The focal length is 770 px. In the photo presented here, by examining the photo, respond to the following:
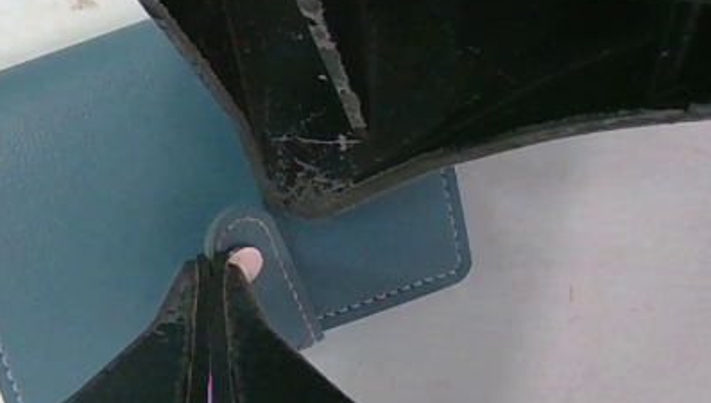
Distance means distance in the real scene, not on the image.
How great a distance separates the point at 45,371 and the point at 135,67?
0.06 meters

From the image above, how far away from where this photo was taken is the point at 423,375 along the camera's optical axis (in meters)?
0.21

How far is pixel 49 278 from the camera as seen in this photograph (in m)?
0.14

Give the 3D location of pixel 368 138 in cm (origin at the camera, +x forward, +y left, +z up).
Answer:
(12.4, -0.1, 1.0)

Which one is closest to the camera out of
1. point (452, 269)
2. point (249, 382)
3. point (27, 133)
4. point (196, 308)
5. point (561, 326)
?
point (249, 382)

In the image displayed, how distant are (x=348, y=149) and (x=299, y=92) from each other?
1.3 cm

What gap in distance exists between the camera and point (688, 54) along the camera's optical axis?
82 mm

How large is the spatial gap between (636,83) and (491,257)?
0.12 meters

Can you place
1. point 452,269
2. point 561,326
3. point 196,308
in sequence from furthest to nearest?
point 561,326, point 452,269, point 196,308

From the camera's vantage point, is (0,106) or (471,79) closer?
(471,79)

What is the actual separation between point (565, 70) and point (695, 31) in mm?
19

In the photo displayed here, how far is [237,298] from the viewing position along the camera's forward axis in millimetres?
120

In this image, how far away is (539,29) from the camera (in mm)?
96

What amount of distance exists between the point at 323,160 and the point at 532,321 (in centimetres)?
10.9

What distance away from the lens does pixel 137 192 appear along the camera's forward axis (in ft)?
0.47

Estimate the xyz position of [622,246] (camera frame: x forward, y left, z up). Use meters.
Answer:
(0.226, -0.071, -0.012)

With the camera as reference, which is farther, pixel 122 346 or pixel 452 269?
pixel 452 269

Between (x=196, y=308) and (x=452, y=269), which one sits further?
(x=452, y=269)

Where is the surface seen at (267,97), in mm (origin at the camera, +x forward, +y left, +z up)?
(125, 15, 17)

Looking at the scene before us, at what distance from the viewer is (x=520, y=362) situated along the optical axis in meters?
0.22

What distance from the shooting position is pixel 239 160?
152mm

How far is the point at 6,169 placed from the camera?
0.443ft

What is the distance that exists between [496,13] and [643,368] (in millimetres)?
172
